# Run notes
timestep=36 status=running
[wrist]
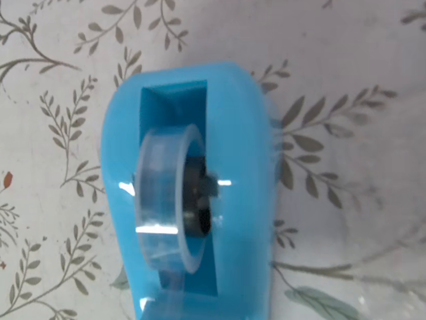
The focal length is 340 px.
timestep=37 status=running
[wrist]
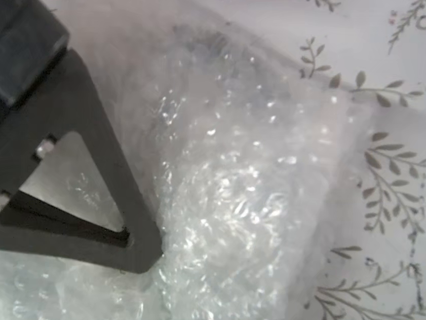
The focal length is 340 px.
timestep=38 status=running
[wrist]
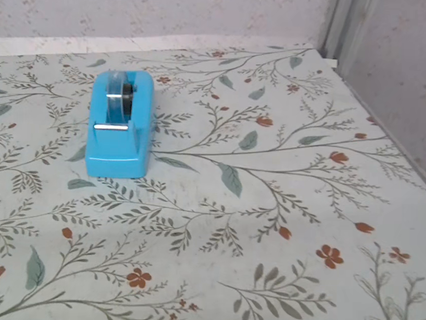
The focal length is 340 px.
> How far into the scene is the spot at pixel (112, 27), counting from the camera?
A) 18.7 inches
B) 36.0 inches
A)
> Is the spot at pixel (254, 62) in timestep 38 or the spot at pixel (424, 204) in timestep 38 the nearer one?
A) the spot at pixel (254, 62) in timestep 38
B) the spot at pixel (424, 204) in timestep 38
B)
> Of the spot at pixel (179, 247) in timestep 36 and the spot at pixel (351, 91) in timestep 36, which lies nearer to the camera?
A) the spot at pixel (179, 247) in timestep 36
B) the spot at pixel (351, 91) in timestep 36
A)
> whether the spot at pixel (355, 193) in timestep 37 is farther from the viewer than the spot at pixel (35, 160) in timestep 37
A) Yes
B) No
A)
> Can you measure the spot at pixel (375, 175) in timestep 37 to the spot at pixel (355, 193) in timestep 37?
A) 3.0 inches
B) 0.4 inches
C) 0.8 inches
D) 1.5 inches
B)
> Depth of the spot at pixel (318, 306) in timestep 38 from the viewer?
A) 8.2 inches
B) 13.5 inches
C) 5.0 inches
A)
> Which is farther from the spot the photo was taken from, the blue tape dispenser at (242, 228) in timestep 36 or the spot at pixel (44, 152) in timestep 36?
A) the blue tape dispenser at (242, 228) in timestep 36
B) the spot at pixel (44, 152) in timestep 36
B)
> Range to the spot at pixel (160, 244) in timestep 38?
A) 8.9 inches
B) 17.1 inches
A)
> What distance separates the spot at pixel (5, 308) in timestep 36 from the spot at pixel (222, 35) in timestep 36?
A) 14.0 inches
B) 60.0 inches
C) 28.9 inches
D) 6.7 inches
D)
